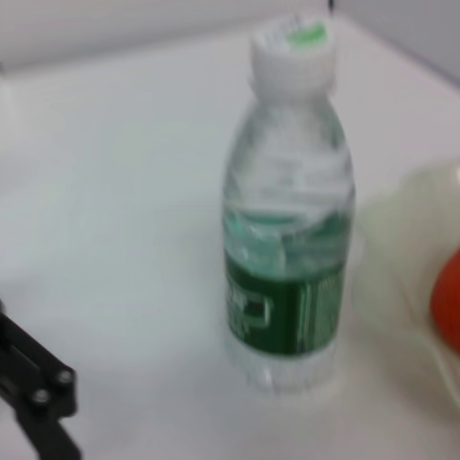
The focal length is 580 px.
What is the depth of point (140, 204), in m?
0.454
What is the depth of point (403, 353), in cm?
32.4
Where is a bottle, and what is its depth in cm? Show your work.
Position in the image: (288, 187)
Edges: (223, 202), (354, 206)
Size in pixels = √((354 − 223)² + (206 − 202)²) = 131 px
Real size ≈ 5.6 cm
Depth = focal length × real size / size in pixels = 580 × 5.6 / 131 = 24.8 cm
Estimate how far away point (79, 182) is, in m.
0.486
